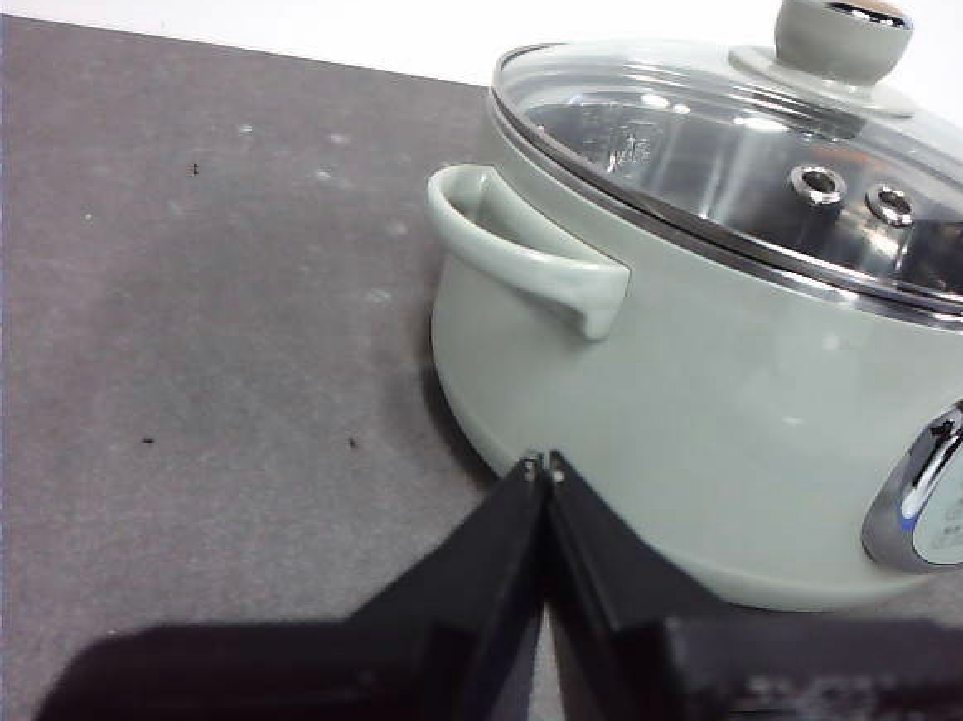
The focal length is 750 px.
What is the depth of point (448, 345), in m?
0.300
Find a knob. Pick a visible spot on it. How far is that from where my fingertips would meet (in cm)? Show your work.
Where the fingertips would meet: pixel (542, 476), depth ≈ 13.3 cm
Knob: pixel (837, 33), depth ≈ 25.6 cm
Forward = object depth − fingertip depth = 25.6 − 13.3 = 12.3 cm
Right of the fingertips ≈ 10.0 cm
Down from the fingertips ≈ -12.5 cm
Total distance = √(forward² + right² + down²) = √(12.3² + 10.0² + (-12.5)²) = 20.2 cm
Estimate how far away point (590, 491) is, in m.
0.112
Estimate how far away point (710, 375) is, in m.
0.218
